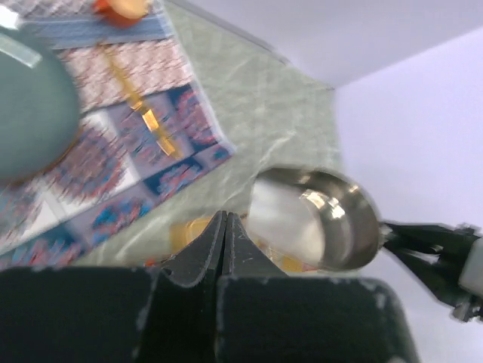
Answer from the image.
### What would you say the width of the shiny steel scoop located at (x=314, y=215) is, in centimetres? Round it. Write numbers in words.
twelve centimetres

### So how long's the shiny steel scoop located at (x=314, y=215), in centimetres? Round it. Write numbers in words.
sixteen centimetres

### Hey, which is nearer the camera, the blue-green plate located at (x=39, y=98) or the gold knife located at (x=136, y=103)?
the blue-green plate

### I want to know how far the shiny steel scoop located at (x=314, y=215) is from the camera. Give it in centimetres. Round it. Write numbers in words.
thirty-five centimetres

